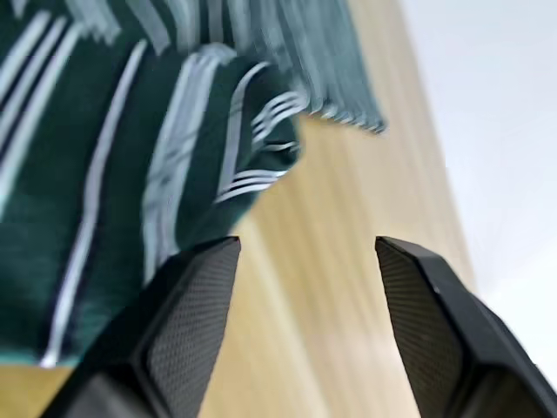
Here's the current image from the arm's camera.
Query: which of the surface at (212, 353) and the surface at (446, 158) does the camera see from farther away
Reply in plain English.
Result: In this photo, of the surface at (212, 353) and the surface at (446, 158), the more distant one is the surface at (446, 158).
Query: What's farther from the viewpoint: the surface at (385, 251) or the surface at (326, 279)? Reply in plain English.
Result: Out of the surface at (385, 251) and the surface at (326, 279), the one further from the camera is the surface at (326, 279).
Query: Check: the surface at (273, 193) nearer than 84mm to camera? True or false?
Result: False.
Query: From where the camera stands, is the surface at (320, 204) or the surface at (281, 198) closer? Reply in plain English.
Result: In this photo, of the surface at (320, 204) and the surface at (281, 198), the one closer to the camera is the surface at (281, 198).
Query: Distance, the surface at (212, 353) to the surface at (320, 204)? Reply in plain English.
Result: The distance of the surface at (212, 353) from the surface at (320, 204) is about 150mm.
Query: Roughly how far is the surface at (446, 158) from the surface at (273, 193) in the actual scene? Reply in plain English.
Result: The distance from the surface at (446, 158) to the surface at (273, 193) is 492mm.
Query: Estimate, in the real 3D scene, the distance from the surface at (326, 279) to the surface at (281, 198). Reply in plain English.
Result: The 3D distance between the surface at (326, 279) and the surface at (281, 198) comes to 74mm.
